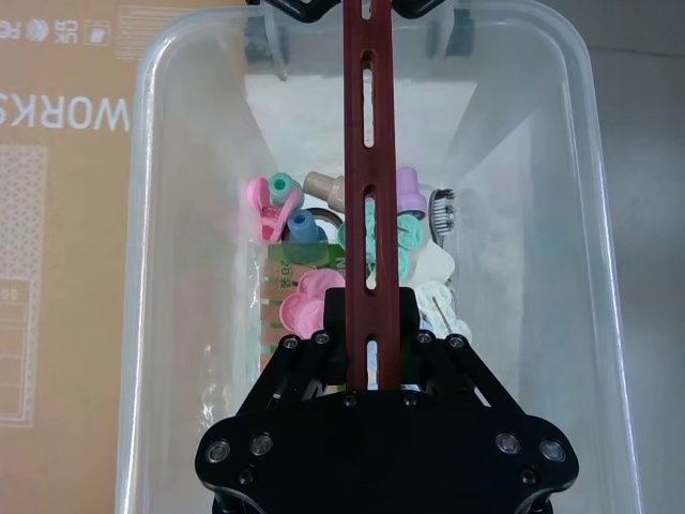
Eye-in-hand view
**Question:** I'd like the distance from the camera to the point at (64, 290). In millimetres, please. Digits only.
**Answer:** 480

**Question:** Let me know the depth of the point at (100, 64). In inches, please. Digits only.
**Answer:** 18.9

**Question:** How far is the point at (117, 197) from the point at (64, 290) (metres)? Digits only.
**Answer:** 0.123

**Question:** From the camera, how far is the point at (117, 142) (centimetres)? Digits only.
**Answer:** 47.9

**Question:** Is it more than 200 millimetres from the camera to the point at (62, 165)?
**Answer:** yep

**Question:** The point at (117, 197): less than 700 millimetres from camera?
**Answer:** yep

